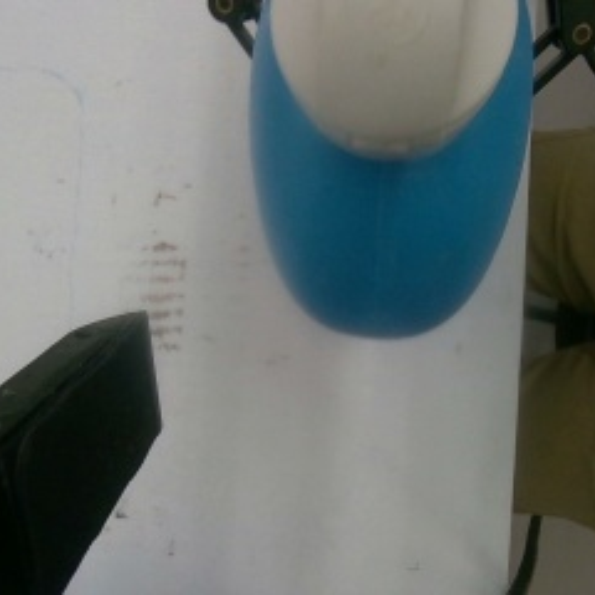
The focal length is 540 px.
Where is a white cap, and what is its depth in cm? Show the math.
Position in the image: (390, 63)
Endpoints: (286, 79), (497, 79)
Apparent size = 497 - 286 = 211 px
Physical size ~ 3.3 cm
Distance = focal length * physical size / apparent size = 540 * 3.3 / 211 = 8.4 cm
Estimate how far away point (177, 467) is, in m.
0.355
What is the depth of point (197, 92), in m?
0.362
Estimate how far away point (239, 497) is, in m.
0.353
